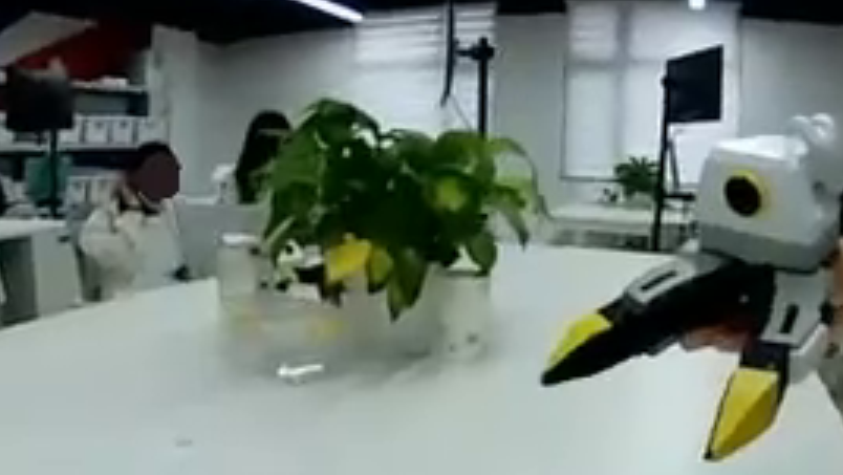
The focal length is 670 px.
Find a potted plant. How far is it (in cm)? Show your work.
Pixel: (394, 206)
Edge pixels: (268, 188), (495, 239)
Size in the image = sqrt((495 - 268)**2 + (239 - 188)**2) = 233 px
True size ~ 29.7 cm
Depth = focal length * true size / size in the image = 670 * 29.7 / 233 = 85.4 cm
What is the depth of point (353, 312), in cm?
81.2
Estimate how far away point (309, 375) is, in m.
0.781
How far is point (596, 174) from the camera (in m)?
5.845
